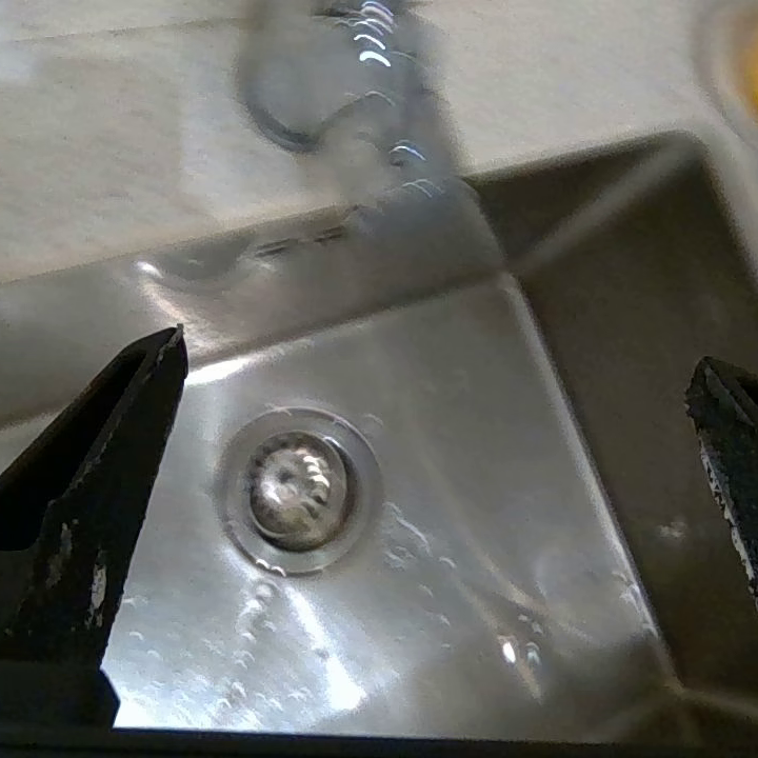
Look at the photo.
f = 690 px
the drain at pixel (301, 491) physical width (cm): 12
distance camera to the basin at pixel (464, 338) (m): 0.57
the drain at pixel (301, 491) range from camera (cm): 49
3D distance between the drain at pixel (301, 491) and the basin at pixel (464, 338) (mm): 189
